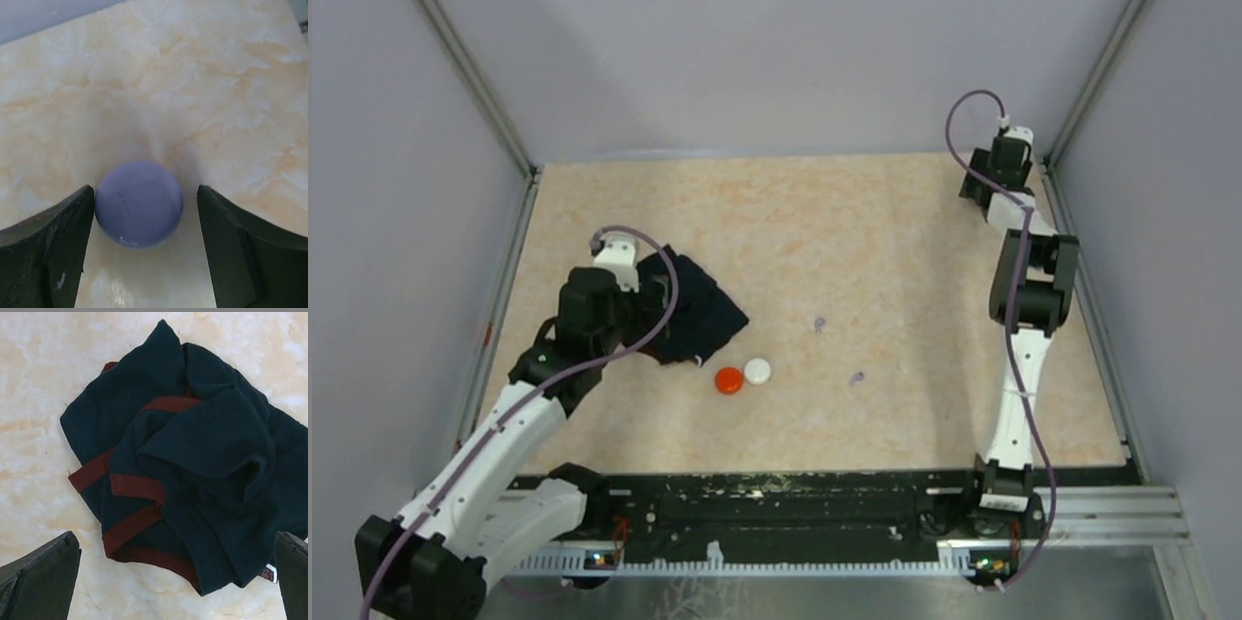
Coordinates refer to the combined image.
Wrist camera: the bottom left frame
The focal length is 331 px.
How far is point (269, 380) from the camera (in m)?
0.332
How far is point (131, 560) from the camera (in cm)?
30.5
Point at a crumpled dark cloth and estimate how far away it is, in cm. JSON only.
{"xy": [205, 456], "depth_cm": 25.7}
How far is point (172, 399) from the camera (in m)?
0.270
